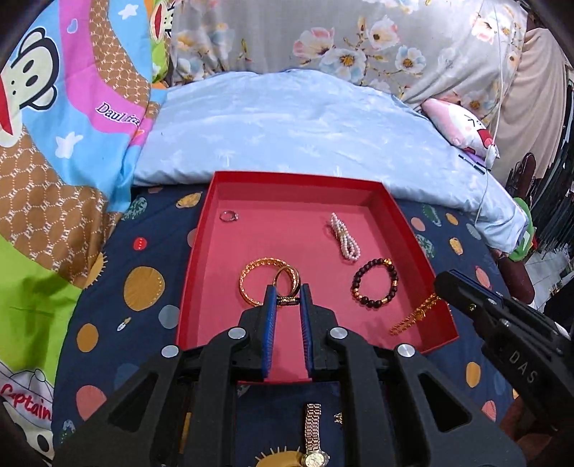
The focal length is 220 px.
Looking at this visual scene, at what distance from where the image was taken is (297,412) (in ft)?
0.463

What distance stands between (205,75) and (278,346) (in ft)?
3.679

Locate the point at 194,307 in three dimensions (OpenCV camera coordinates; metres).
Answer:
(-0.083, 0.066, 0.177)

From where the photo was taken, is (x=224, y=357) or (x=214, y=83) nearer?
(x=224, y=357)

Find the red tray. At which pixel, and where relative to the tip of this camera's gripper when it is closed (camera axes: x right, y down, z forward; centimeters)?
(230,180), offset (-7.6, -10.6, 15.3)

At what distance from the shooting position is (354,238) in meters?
0.288

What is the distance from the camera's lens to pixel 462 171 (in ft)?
1.672

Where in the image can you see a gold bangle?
(257, 284)

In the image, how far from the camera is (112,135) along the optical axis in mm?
271

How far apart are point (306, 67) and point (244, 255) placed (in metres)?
1.001

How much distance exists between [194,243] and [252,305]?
81 millimetres

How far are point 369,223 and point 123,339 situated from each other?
34.7 cm

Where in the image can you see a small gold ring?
(287, 284)

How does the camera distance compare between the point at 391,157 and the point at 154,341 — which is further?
the point at 391,157

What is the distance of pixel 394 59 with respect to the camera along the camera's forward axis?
0.722 m

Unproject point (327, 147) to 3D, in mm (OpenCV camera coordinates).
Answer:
(77, -163, 395)

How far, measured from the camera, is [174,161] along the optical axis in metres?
0.301

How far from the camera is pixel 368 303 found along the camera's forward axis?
0.219 meters

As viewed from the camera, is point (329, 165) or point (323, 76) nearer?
point (329, 165)

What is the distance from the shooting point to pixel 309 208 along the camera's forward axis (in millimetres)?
315
